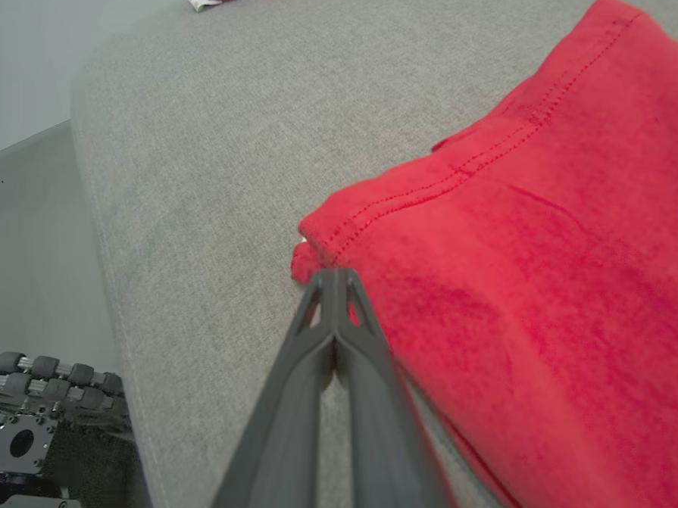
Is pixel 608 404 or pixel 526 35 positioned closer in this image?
pixel 608 404

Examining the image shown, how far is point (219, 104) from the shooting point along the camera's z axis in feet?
0.83

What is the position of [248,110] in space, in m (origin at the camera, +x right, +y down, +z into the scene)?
(-0.059, -0.094, 0.240)

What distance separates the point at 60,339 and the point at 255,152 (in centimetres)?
57.8

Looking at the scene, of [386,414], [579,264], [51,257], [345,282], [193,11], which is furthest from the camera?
[51,257]

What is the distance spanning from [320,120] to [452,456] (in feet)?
0.59

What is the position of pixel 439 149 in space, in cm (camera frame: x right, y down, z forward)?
(4.2, -4.3, 15.6)

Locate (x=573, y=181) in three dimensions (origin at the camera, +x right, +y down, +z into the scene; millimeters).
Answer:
(80, -25, 130)

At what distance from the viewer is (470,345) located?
4.12 inches

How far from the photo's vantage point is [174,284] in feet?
0.60

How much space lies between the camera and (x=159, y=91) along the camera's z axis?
287 millimetres

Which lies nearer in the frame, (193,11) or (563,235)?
(563,235)

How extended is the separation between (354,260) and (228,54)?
0.832 ft

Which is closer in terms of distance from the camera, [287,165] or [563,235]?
[563,235]

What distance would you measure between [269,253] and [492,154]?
103 mm

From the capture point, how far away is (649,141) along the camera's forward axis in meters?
0.12

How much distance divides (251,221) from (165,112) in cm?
14.5

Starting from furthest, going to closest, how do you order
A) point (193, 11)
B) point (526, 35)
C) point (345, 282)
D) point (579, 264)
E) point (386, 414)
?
point (193, 11) → point (526, 35) → point (579, 264) → point (345, 282) → point (386, 414)

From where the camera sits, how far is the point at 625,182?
12.1 centimetres

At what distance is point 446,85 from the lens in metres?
0.21

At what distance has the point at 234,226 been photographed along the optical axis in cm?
18.9

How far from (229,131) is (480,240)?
17.3 cm

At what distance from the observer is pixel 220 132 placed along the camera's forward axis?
234 mm
